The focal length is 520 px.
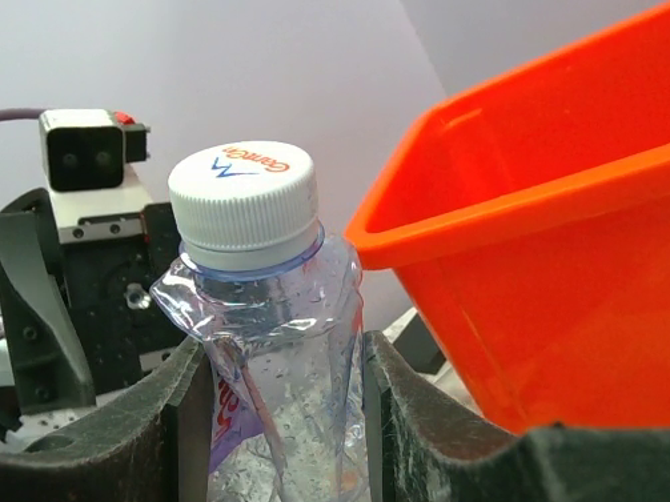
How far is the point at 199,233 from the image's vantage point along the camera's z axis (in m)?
0.114

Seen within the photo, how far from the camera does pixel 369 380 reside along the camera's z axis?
0.109 meters

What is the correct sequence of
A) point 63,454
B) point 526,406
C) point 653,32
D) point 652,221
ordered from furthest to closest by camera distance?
point 653,32 → point 526,406 → point 652,221 → point 63,454

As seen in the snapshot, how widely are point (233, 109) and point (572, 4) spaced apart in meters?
0.511

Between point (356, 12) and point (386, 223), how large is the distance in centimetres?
65.9

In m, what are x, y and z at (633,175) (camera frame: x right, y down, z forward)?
(0.141, -0.036, 0.251)

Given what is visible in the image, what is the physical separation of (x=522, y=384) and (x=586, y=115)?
28.1 cm

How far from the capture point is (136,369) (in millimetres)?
280

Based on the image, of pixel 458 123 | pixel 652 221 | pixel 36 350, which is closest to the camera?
pixel 36 350

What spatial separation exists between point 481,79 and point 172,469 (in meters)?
0.954

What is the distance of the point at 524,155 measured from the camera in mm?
544

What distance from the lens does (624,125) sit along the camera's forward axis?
49.8 cm

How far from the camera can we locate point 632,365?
1.094ft

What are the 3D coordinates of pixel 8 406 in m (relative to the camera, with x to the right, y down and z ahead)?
(-0.338, 0.161, 0.519)

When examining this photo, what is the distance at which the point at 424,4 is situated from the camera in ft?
3.052

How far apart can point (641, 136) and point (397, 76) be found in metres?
0.548

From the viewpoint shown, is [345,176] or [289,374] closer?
[289,374]

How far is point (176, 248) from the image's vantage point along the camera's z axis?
30.6 centimetres

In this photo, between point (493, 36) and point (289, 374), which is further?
point (493, 36)

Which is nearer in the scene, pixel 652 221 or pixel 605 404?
pixel 652 221

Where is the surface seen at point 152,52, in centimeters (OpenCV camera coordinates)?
(-27.5, -29.9, 78.5)

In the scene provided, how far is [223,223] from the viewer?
0.363ft

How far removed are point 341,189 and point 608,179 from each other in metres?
0.710
